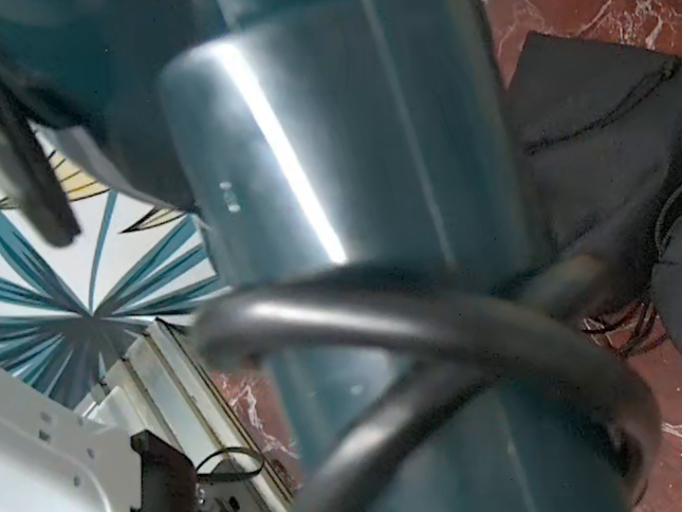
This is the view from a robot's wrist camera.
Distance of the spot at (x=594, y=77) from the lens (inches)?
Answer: 18.9
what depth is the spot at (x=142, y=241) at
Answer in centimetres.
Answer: 77.8
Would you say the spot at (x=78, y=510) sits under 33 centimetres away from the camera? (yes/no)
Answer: No.
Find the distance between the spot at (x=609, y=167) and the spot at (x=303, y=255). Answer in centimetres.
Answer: 39.8
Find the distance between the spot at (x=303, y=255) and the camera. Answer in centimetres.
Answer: 7.0
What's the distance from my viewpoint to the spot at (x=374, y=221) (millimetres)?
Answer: 67
